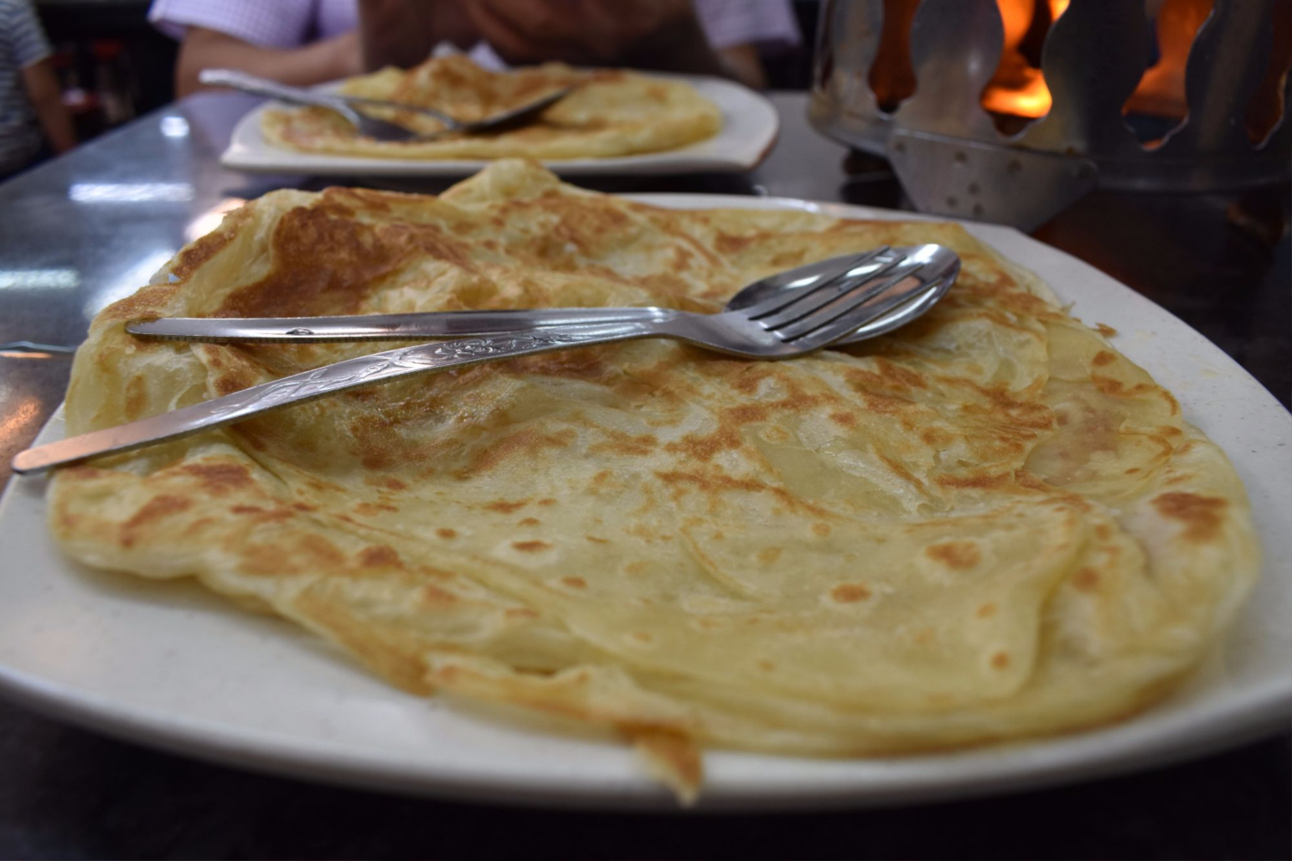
Query: Quick one: the golden brown flatbread at x=673, y=486 or the surface at x=298, y=582, which is farther out from the camera?
(a) the golden brown flatbread at x=673, y=486
(b) the surface at x=298, y=582
Result: a
Query: I'd like the distance from the camera to the surface at x=1208, y=674.
(a) 20.4 centimeters
(b) 30.4 centimeters
Result: a
Query: Compared with the surface at x=883, y=728, is the surface at x=160, y=351 closer to the camera?
(a) Yes
(b) No
Result: b
Query: distance from the golden brown flatbread at x=673, y=486 to the surface at x=160, y=351?
(a) 11.1 centimeters
(b) 7.3 centimeters
Result: a
